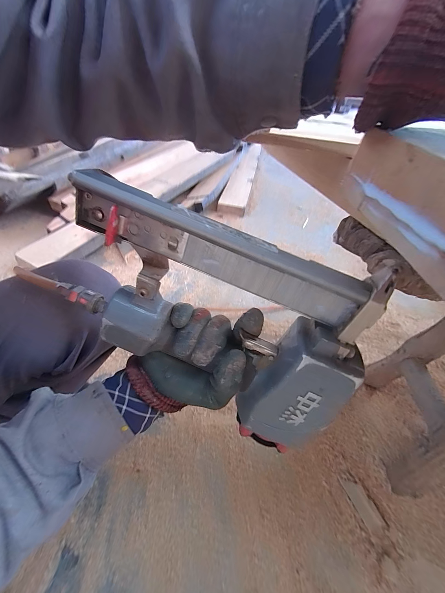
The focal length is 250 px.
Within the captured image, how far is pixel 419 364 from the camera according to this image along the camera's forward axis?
1.814 feet

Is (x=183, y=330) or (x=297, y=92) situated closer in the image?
(x=297, y=92)

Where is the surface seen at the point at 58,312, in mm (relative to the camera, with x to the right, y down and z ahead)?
(-201, 20, 289)

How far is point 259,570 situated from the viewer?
17.06 inches

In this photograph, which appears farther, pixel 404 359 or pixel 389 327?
pixel 389 327

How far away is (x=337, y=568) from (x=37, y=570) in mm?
531

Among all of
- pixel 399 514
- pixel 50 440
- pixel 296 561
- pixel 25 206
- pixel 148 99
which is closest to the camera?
pixel 148 99

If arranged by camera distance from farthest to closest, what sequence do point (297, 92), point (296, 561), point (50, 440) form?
point (296, 561), point (50, 440), point (297, 92)

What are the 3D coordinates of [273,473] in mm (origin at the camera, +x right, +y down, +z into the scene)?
(110, 394, 546)

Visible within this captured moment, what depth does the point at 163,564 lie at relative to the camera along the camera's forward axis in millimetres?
424

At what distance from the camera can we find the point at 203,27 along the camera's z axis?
0.166m

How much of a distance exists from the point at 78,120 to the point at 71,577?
0.679 m

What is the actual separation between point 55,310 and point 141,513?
1.479 ft

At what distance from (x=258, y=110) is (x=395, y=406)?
763 millimetres

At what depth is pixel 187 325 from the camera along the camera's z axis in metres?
0.247

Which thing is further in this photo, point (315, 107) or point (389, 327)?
point (389, 327)

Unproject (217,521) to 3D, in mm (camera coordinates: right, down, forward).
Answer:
(-13, 444, 475)

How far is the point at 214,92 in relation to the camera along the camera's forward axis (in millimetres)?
194

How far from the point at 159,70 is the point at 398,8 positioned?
142mm

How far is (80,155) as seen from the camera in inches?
52.75

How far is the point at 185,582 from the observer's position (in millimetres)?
411

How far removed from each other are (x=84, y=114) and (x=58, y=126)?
0.117ft

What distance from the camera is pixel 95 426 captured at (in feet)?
0.787
